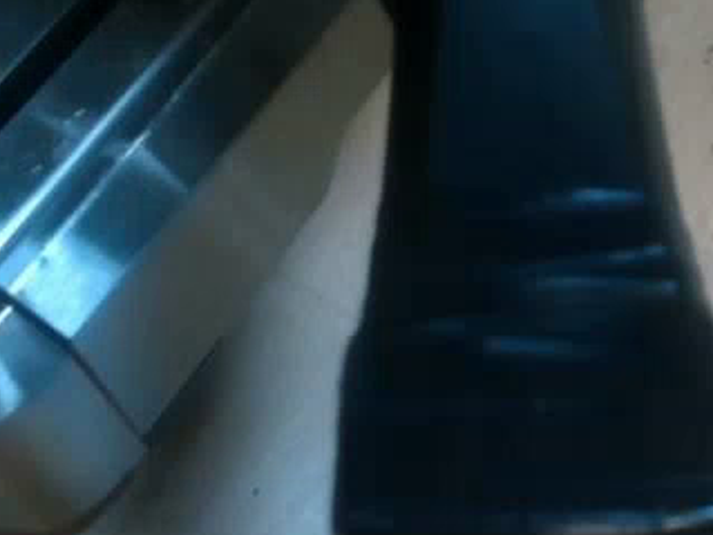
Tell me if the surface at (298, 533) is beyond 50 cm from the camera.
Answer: no
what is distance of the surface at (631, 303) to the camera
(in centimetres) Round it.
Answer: around 9 cm
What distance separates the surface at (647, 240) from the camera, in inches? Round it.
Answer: around 4 in
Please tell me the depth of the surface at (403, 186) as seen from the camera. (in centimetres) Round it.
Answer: around 10 cm
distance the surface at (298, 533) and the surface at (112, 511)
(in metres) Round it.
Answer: around 0.03 m
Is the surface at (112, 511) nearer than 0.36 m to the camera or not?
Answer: yes
